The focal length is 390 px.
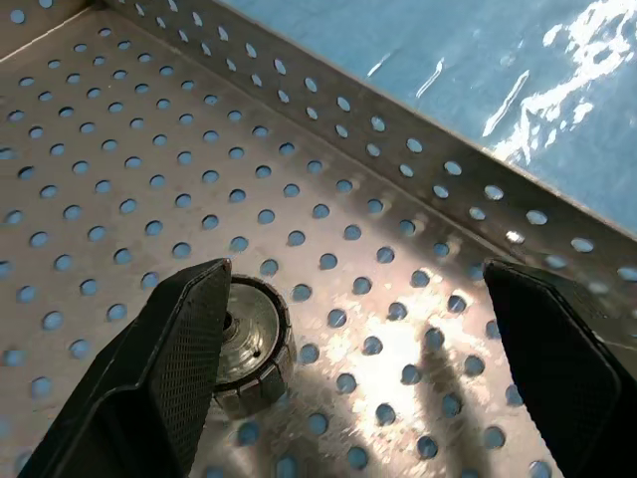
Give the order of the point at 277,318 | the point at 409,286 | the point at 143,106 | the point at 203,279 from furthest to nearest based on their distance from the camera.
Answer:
the point at 143,106 → the point at 409,286 → the point at 277,318 → the point at 203,279

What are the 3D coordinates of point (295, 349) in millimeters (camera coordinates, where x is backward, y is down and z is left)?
(-123, 35, 5)

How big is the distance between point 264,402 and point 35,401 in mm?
70

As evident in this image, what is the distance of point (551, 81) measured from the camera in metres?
0.18

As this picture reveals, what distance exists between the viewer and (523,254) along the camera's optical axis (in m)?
0.14

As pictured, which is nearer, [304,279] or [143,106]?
[304,279]

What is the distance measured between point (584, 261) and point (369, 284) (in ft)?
0.22

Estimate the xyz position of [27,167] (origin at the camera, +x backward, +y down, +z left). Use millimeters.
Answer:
(-160, -29, 116)

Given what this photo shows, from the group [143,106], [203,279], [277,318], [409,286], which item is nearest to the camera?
[203,279]

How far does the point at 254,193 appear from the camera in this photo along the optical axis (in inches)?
6.06

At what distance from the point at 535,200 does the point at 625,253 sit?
0.03 m

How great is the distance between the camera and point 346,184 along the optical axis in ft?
0.51

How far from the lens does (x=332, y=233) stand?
14.6cm

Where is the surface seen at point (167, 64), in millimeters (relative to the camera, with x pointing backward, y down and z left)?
(-188, -84, 69)

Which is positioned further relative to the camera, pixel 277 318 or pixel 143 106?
pixel 143 106

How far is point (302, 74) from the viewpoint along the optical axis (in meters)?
0.15

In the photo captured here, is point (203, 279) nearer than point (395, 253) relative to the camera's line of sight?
Yes

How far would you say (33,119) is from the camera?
17.2 centimetres

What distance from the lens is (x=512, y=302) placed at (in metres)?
0.09

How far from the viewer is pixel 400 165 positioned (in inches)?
5.76

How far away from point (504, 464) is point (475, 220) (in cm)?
7.6

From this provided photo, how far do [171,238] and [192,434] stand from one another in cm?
8.7

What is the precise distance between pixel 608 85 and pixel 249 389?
207 millimetres
